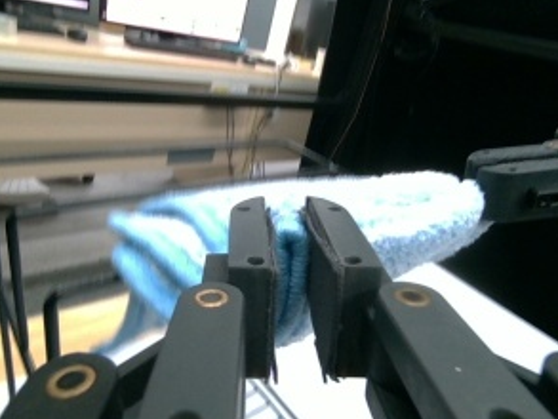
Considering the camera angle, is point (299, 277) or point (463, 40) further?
point (463, 40)

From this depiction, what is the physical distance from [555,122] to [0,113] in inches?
63.29

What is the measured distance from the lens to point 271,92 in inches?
67.23

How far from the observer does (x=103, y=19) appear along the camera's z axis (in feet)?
5.010

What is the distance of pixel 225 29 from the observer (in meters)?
1.786

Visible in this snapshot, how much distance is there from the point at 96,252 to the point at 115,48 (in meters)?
0.748

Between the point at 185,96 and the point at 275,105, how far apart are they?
35.8 cm

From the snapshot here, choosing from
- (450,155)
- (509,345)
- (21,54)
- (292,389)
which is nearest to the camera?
(292,389)

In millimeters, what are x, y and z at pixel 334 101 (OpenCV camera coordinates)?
(197, -394, 1535)

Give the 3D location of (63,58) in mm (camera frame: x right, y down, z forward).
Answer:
(-621, -437, 1136)

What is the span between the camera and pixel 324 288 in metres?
0.085

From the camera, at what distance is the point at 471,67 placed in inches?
55.38

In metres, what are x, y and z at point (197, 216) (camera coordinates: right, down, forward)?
(-0.020, 0.002, 0.100)

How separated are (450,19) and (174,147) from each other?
1.052 meters

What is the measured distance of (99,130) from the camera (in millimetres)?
1353

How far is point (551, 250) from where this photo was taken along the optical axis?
1.247 meters

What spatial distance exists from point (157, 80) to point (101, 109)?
207 millimetres

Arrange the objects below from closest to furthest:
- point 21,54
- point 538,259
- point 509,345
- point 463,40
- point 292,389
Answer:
point 292,389 → point 509,345 → point 21,54 → point 538,259 → point 463,40

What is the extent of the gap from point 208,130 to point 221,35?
0.472m

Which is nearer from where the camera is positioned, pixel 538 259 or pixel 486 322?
pixel 486 322

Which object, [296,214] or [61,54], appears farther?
[61,54]

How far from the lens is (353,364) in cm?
8.2

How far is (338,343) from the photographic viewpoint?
3.16 inches
